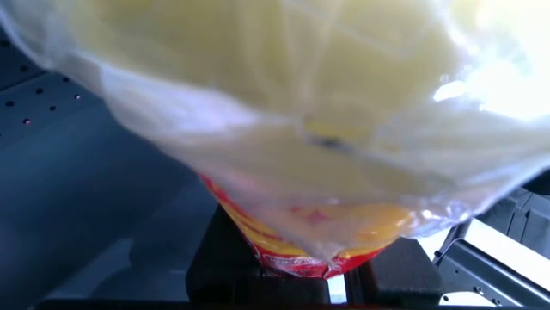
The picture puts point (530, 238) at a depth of 47.2 cm.
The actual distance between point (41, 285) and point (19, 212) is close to 6.7 cm.
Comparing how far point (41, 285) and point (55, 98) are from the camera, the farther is point (55, 98).
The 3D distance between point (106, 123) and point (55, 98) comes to 5.2 cm.
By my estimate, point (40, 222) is 23.0 cm from the camera.
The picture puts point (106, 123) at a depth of 29.3 cm.
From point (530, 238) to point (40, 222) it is 68.0 cm.
